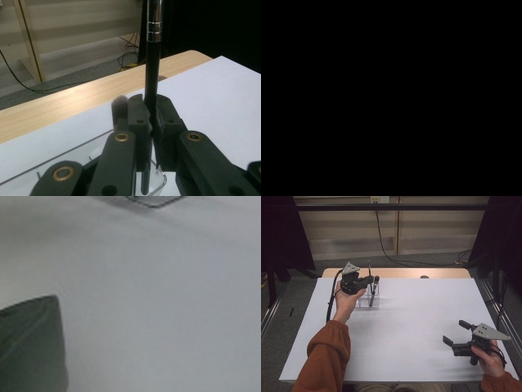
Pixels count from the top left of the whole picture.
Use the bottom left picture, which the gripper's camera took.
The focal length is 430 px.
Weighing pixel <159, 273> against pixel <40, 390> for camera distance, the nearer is pixel <40, 390>.
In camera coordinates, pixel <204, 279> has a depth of 29.3 centimetres.
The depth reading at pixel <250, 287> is 27.6 centimetres.
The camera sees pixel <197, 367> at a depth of 22.5 centimetres.
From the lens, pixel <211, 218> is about 37.1 centimetres away.
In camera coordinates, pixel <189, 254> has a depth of 32.5 centimetres.
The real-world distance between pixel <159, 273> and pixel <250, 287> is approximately 6.7 centimetres.
